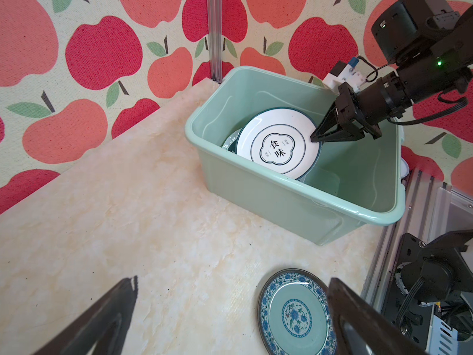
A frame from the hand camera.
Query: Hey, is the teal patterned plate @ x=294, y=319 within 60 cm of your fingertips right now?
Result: yes
